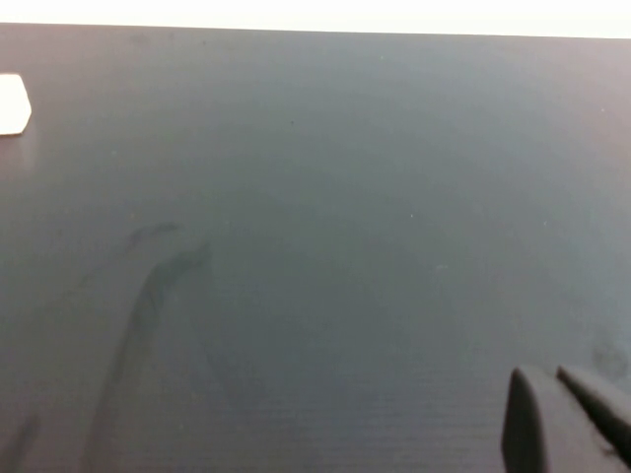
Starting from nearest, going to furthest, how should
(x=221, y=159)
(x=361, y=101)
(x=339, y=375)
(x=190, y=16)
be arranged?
(x=339, y=375)
(x=221, y=159)
(x=361, y=101)
(x=190, y=16)

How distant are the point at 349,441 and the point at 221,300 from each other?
0.087m

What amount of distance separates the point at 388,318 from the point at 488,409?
5.6cm

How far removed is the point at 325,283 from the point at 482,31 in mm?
356

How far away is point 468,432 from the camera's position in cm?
22.5

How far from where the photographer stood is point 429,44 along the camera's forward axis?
0.494 metres

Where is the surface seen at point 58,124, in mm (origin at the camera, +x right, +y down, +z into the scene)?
(-154, -74, 372)

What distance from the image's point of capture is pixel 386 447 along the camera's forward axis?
21.8 centimetres

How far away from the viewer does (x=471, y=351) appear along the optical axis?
0.253 m

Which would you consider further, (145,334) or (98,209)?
(98,209)

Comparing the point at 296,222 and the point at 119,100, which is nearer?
the point at 296,222

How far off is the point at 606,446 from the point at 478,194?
0.864ft

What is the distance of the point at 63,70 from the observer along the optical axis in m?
0.428

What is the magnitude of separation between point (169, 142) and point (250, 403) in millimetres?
193

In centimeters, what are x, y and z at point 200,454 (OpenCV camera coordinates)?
(-3.8, 7.5, 21.2)

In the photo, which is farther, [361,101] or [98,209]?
[361,101]

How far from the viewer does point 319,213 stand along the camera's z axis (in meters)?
0.318

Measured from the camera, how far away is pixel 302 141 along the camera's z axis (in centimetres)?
37.2

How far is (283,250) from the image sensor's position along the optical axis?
294 mm

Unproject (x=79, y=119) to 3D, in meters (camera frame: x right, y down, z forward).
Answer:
(-0.144, -0.078, 0.378)

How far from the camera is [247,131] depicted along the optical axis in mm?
378

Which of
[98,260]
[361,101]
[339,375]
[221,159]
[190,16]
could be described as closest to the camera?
[339,375]

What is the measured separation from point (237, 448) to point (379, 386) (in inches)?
2.39
